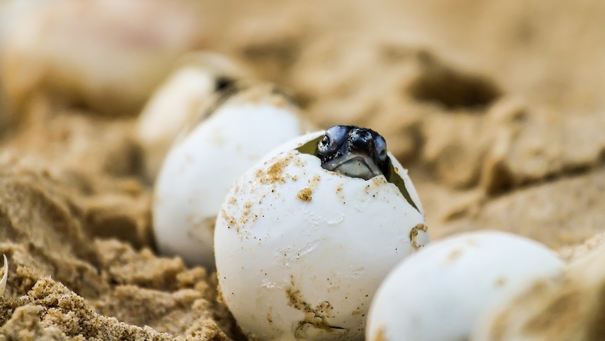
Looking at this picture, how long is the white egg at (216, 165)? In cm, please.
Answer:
around 4.1 centimeters
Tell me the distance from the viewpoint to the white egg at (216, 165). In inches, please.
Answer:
The depth is 7.7 inches.
